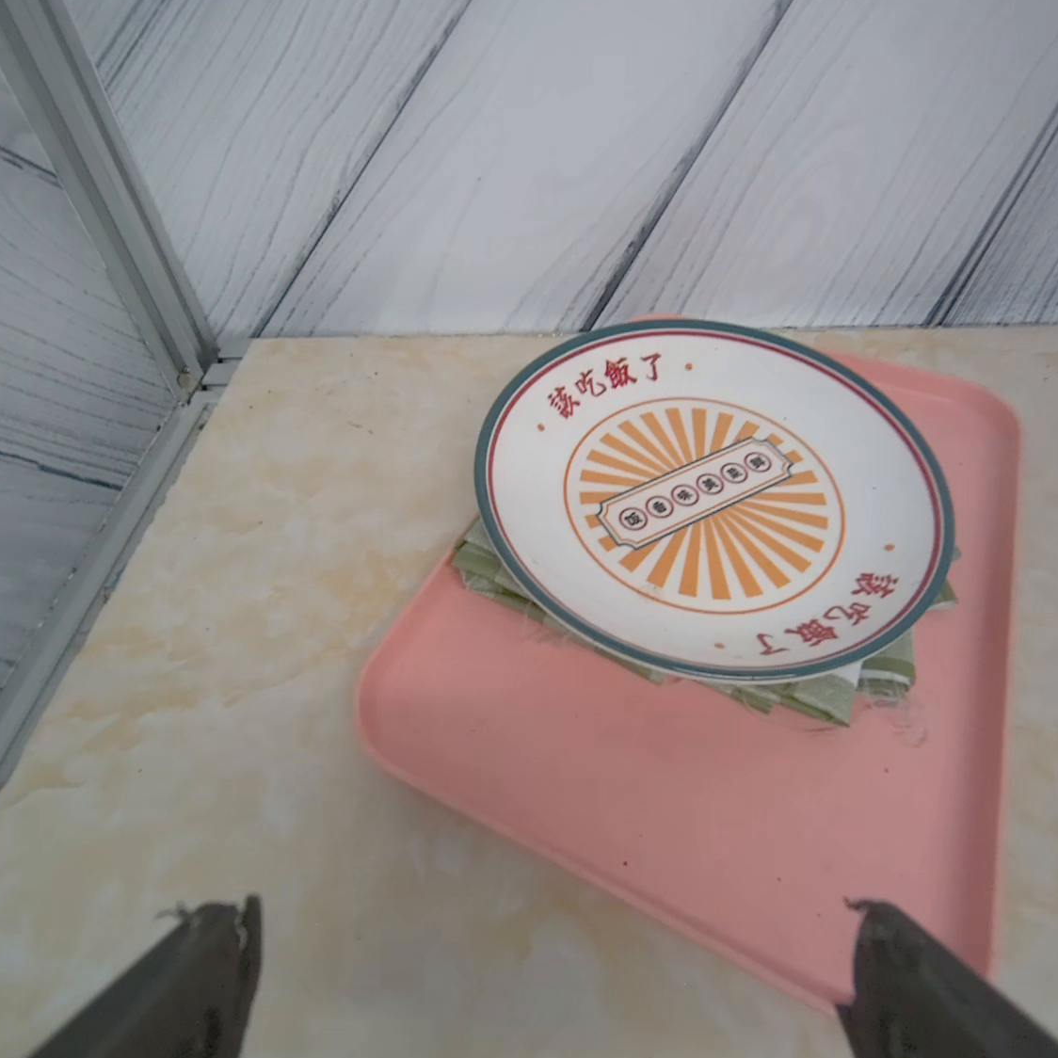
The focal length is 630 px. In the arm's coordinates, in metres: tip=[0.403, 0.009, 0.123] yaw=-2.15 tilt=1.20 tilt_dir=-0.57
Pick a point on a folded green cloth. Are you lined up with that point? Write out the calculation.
Folded green cloth: at (804, 692)
Spot straight below the gripper: (536, 1037)
Error right in the image: about 0.097 m
Error up in the image: about 0.092 m
Image right, in the arm's axes = (cos(yaw), sin(yaw)) = (cos(-2.15), sin(-2.15)) = (-0.547, -0.837)
Image up, in the arm's axes = (-sin(yaw), cos(yaw)) = (0.837, -0.547)
Move = error right * image right + error up * image up = 0.097 * (-0.547, -0.837) + 0.092 * (0.837, -0.547) = (0.024, -0.132) m
Goal = tip + move = (0.403, 0.009) + (0.024, -0.132) = (0.427, -0.123) m
Distance to move = sqrt(0.024^2 + (-0.132)^2) = 0.134 m
Lined up (within 0.02 m)? 0.134 >= 0.02, so no
